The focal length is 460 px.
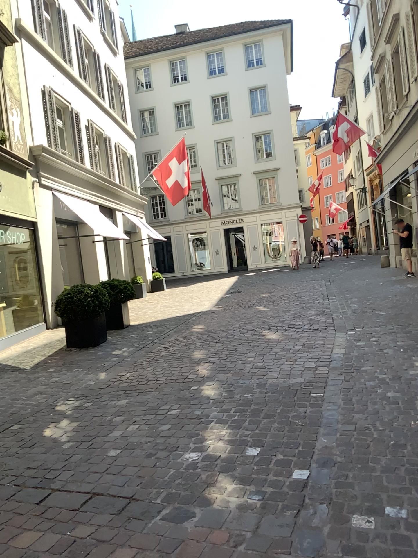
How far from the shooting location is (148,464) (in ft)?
9.46

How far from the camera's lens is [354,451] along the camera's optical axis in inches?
109

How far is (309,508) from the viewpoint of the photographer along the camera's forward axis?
224 cm

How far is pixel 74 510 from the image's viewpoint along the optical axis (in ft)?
8.06

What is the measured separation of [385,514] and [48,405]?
3344mm

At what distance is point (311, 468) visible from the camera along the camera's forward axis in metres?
2.61

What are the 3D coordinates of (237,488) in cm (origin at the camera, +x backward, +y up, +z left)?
(-248, -113, -15)

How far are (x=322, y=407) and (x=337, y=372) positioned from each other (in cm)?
92

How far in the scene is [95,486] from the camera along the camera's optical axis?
269cm

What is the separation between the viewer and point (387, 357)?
4.69 m

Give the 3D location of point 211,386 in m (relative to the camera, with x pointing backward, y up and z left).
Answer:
(-4.41, -1.04, -0.01)

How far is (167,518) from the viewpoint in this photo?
2.28 metres

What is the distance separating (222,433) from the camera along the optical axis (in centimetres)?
323

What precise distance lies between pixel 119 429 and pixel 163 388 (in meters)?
1.00

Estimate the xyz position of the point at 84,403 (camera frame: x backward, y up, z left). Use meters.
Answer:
(-4.38, -1.19, 1.19)
